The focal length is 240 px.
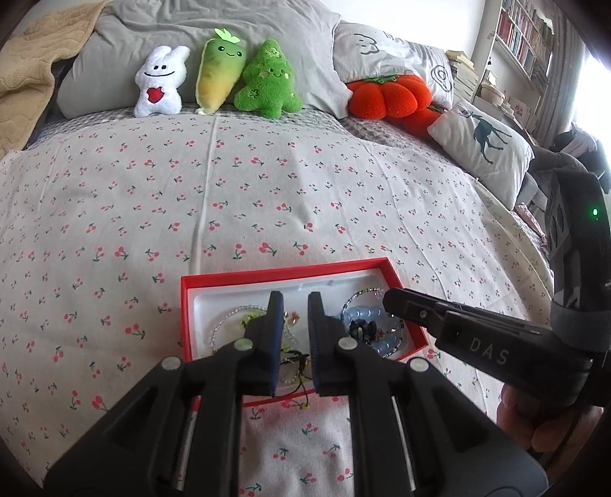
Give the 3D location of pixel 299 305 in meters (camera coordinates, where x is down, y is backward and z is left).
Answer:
(0.050, -0.179, -0.003)

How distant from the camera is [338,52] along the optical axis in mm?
633

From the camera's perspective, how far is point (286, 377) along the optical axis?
0.450 feet

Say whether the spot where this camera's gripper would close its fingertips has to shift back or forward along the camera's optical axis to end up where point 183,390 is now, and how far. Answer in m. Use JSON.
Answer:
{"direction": "back", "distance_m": 0.077}

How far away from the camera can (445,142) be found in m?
0.615

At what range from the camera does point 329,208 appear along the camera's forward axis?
31.4 centimetres

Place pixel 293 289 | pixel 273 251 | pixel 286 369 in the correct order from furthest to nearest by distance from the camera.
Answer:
pixel 273 251 > pixel 293 289 > pixel 286 369

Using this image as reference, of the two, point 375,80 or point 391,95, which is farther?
point 375,80

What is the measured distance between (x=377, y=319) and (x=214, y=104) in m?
0.509

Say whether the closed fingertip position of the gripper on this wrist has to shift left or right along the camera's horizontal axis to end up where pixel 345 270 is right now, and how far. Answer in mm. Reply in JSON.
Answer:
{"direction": "right", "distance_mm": 44}

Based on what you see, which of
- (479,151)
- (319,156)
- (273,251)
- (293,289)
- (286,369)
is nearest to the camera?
(286,369)

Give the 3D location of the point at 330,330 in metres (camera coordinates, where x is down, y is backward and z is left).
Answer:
(0.034, -0.084, -0.013)

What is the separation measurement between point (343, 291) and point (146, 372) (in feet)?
0.581

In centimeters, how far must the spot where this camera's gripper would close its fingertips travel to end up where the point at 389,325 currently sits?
9.8

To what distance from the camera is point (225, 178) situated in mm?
297

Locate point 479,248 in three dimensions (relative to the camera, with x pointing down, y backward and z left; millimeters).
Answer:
(16, -354, -358)

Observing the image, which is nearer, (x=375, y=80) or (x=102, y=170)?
(x=102, y=170)

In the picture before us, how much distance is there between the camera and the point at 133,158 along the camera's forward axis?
0.264 meters

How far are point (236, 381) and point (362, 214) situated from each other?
12.11 inches

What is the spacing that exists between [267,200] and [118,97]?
52.4 cm

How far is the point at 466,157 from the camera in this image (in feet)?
1.901

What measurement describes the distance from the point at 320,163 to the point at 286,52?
383mm

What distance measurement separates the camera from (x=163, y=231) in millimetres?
225

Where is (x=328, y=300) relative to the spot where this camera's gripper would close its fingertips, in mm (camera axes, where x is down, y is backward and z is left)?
(14, -57, -28)

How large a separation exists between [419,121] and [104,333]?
91.8 centimetres

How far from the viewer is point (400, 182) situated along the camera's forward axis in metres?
0.402

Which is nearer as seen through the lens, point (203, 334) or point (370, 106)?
point (203, 334)
